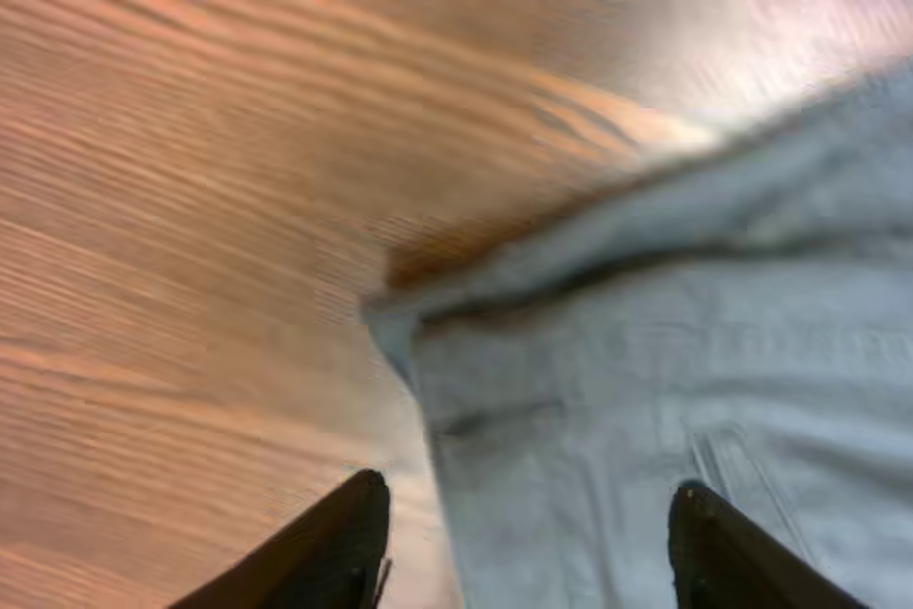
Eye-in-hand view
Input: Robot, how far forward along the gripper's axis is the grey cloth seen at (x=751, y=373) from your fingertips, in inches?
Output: ~4.1 in.
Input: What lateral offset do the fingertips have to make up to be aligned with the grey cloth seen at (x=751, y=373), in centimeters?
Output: 8.3 cm right.
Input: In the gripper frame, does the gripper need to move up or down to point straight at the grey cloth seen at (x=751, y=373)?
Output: Down.
